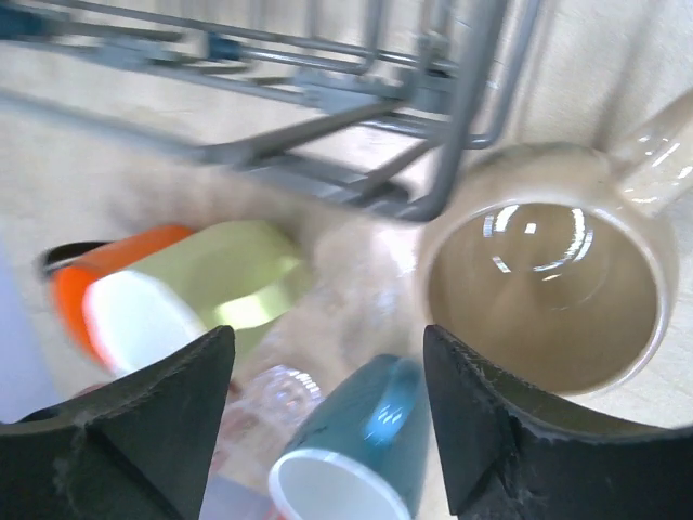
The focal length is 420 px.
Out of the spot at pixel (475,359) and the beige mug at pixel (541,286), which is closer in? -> spot at pixel (475,359)
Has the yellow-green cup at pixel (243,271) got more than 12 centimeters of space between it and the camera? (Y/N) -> Y.
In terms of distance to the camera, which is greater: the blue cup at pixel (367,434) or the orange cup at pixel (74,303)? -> orange cup
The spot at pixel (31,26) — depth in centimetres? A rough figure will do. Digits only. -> 16
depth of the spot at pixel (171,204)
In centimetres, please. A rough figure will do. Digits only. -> 33
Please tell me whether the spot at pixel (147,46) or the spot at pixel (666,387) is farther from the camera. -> spot at pixel (666,387)
